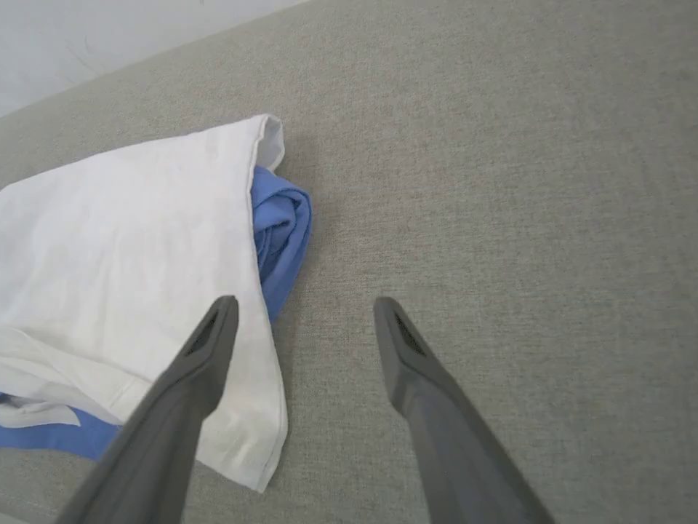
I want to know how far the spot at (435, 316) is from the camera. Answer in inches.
6.9 inches
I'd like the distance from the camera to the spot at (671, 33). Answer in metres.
0.223 metres
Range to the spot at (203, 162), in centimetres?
20.2 centimetres
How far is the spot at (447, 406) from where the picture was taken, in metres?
0.075 metres
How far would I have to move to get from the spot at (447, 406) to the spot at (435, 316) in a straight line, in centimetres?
10.4 centimetres
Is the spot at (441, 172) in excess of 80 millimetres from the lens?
yes
